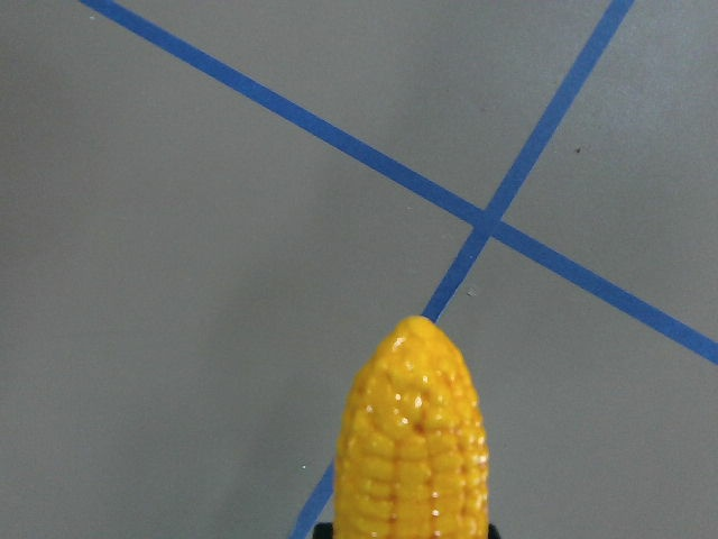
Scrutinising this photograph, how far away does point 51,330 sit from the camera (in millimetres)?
318

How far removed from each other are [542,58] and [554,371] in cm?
17.0

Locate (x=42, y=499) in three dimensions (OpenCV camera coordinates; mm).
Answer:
(-199, 145, 323)

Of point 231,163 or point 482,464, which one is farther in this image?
point 231,163

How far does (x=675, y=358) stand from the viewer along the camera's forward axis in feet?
0.91

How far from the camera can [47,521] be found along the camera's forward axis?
32.3 cm

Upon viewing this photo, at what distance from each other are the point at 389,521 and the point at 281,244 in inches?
7.24

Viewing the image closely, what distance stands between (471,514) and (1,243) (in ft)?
1.04

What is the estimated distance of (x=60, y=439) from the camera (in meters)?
0.32

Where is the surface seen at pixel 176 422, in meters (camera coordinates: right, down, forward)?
(-0.110, 0.093, 0.311)

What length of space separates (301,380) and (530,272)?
14.3cm

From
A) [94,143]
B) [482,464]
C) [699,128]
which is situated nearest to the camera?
[482,464]

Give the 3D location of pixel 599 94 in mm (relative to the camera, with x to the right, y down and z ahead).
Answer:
(129, -92, 276)

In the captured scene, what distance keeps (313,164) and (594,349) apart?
0.611 ft

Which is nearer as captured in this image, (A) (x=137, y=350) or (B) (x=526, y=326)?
(B) (x=526, y=326)

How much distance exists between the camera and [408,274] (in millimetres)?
292

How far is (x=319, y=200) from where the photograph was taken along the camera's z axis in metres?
0.30

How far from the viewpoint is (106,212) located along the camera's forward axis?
31.1cm

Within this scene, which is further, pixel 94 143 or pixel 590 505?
pixel 94 143

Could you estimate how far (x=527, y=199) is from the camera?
283 millimetres

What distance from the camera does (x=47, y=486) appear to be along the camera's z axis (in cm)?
32.2

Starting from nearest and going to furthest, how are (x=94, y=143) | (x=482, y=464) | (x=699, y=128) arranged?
(x=482, y=464)
(x=699, y=128)
(x=94, y=143)

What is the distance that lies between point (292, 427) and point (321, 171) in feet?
0.49
